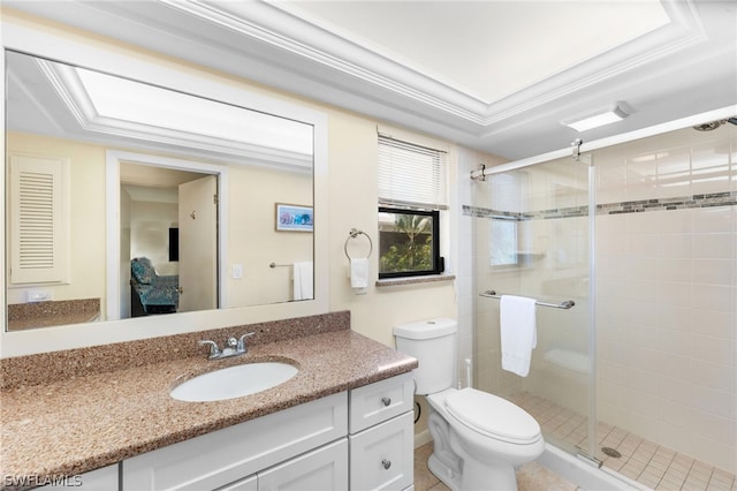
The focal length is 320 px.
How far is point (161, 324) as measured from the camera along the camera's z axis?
50.3 inches

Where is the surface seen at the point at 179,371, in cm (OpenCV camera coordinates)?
(-70, 47, 117)

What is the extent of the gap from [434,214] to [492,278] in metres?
0.62

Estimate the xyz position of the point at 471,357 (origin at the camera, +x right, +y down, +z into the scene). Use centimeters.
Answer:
(77, 83, 235)

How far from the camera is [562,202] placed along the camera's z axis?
1941 mm

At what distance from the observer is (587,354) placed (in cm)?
183

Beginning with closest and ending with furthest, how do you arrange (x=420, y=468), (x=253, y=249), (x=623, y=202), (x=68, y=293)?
1. (x=68, y=293)
2. (x=253, y=249)
3. (x=420, y=468)
4. (x=623, y=202)

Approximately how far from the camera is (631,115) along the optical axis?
1820mm

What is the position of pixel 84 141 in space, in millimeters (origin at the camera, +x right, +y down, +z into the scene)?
(-1037, -381, 1155)

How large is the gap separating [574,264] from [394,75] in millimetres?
1480

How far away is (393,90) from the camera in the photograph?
1.56 meters

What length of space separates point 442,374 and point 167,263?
5.19ft

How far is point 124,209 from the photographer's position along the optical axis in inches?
47.9

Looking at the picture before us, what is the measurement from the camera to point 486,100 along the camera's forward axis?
75.9 inches

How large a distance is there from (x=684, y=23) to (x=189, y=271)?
7.00ft

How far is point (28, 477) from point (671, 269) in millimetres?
3029

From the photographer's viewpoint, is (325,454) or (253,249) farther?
(253,249)

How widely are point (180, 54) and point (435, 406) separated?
209 cm

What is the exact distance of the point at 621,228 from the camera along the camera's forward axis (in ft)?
7.47

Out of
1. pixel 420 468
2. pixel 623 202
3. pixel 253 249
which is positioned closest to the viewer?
pixel 253 249

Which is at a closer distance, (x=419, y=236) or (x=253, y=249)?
(x=253, y=249)

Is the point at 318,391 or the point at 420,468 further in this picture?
the point at 420,468

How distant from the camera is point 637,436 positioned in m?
2.16
